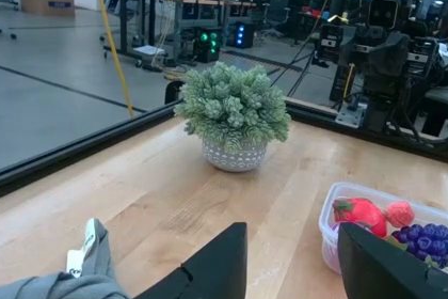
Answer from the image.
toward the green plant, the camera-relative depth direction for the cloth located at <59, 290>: farther
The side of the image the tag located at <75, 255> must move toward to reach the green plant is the right.
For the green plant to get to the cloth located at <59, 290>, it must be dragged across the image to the left.
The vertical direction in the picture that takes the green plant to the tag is down.
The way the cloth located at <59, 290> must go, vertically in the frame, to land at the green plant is up.
